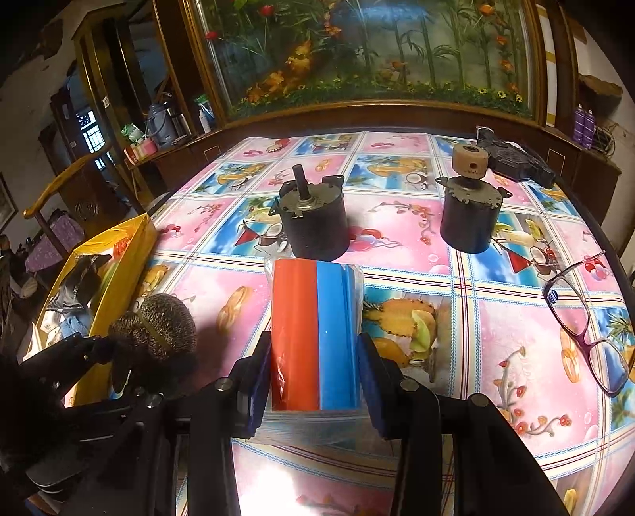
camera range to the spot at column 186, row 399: 6.7 cm
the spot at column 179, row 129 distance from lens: 130.0 cm
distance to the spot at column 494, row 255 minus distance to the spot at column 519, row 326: 5.2 cm
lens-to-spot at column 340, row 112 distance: 101.4 cm
